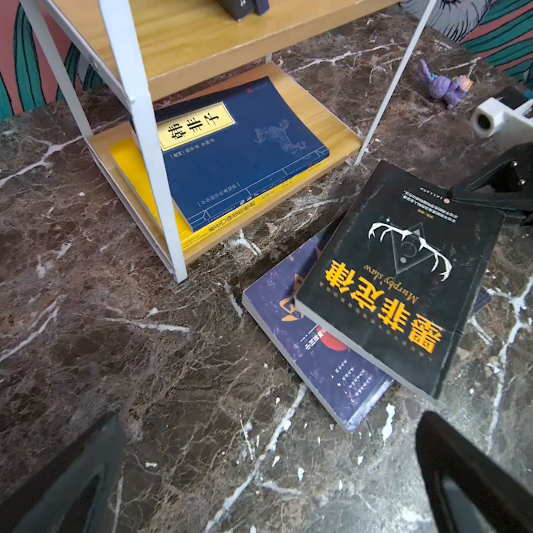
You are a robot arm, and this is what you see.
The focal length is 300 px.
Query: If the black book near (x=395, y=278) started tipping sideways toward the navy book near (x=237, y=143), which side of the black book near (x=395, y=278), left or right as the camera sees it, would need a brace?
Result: Left
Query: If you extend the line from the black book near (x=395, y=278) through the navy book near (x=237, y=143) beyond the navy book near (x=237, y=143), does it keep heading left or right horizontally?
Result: Left
